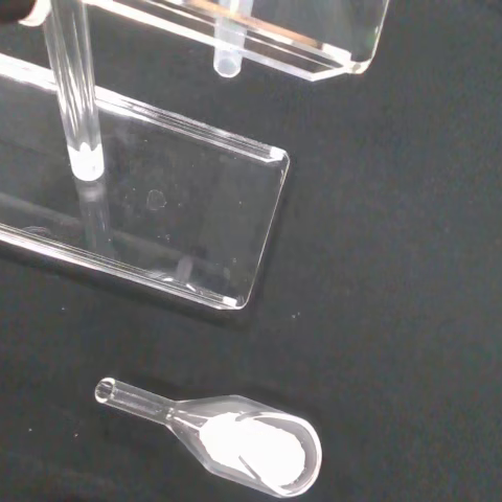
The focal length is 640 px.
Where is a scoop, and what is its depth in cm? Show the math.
Pixel: (242, 445)
Edge pixels: (96, 387), (319, 469)
Span in pixels = sqrt((319 - 96)^2 + (469 - 387)^2) = 238 px
Physical span ≈ 11.0 cm
Depth = focal length * physical span / span in pixels = 640 * 11.0 / 238 = 29.6 cm
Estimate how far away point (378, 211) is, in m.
0.361
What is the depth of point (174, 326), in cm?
31.7
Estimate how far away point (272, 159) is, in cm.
36.0
